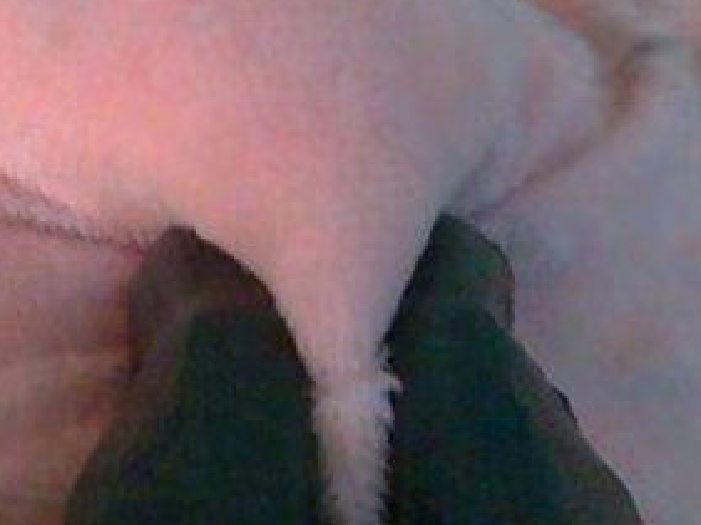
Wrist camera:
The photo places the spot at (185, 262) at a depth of 8.3 cm.
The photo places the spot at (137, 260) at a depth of 9.4 cm.
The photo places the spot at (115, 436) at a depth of 6.6 cm.
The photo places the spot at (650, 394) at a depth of 10.3 cm.
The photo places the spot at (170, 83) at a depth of 8.8 cm.
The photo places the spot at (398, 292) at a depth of 7.6 cm.
